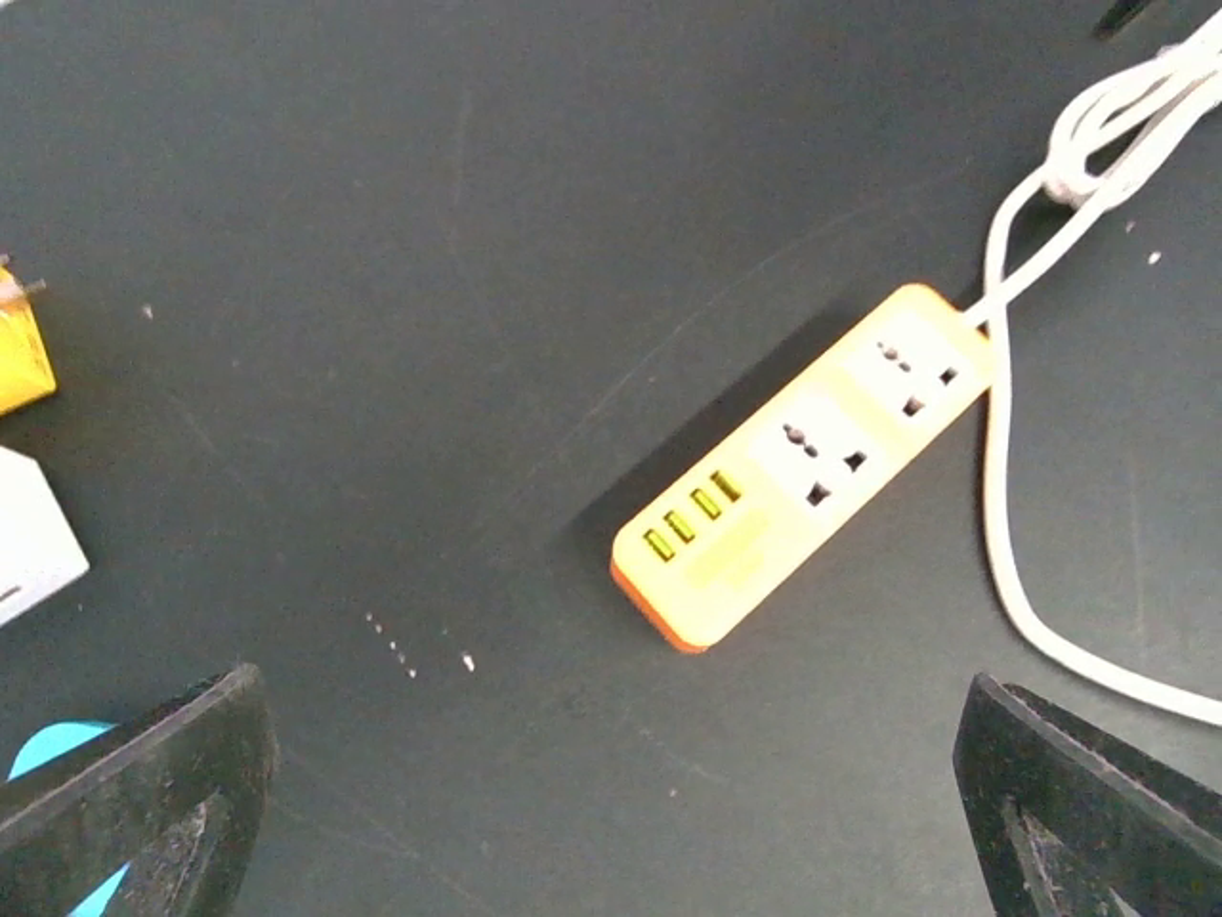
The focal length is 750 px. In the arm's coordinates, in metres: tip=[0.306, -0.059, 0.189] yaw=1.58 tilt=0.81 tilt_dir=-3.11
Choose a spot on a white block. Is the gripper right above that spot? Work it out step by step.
White block: pixel (41, 553)
Spot straight below the gripper: (629, 738)
Error right in the image: about -0.207 m
Error up in the image: about 0.059 m
Image right, in the arm's axes = (cos(yaw), sin(yaw)) = (cos(1.58), sin(1.58)) = (-0.009, 1.000)
Image up, in the arm's axes = (-sin(yaw), cos(yaw)) = (-1.000, -0.009)
Move = error right * image right + error up * image up = -0.207 * (-0.009, 1.000) + 0.059 * (-1.000, -0.009) = (-0.057, -0.208) m
Target = tip + move = (0.306, -0.059) + (-0.057, -0.208) = (0.249, -0.267) m
Length of the move = sqrt((-0.057)^2 + (-0.208)^2) = 0.216 m
Lined up (within 0.02 m)? 0.216 >= 0.02, so no
